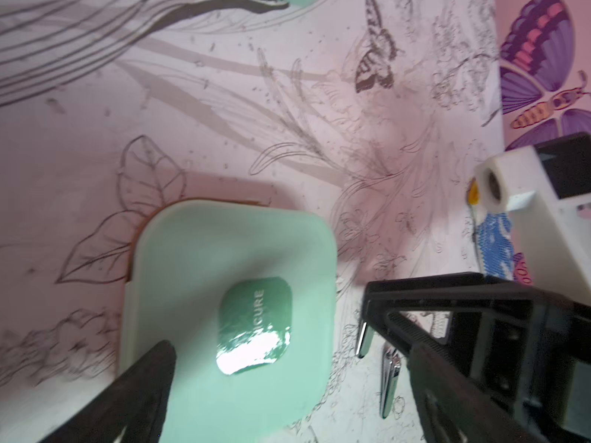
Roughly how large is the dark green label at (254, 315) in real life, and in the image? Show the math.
Real size: about 4.1 cm
Opposite edges: (252, 368), (256, 279)
Size in the image = sqrt((256 - 252)^2 + (368 - 279)^2) = 89 px
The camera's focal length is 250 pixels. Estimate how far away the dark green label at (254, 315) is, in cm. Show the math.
Depth = focal length * real size / size in the image = 250 * 4.1 / 89 = 11.5 cm
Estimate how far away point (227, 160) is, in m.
0.139
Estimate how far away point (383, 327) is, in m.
0.154
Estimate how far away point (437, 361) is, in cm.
8.0
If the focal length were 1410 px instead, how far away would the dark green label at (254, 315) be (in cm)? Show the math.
Depth = focal length * real size / size in the image = 1410 * 4.1 / 89 = 65.0 cm
